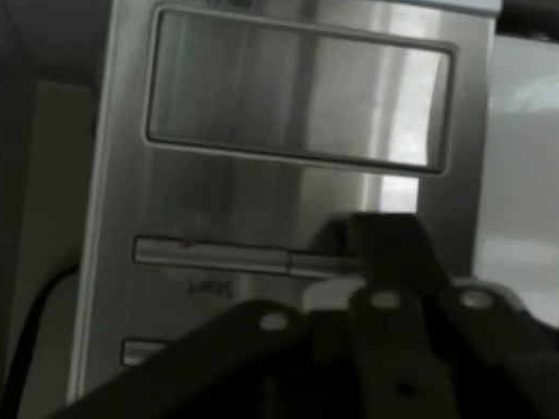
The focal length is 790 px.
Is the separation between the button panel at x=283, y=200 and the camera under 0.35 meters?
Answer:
Yep.
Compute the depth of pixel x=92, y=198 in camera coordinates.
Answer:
Roughly 0.162 meters from the viewpoint.
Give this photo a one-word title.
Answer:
Appliance
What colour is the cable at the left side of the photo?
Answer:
Black
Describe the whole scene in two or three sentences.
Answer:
A dark gripper reaches in from the bottom of the photo towards the shiny metallic front of an appliance. The front has a framed rectangular window and long, narrow buttons, with a faint label reading "Start" that appears upside down. A cable hangs at the left, and a pale, glossy surface is on the right.
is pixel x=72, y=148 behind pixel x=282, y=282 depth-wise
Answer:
Yep.
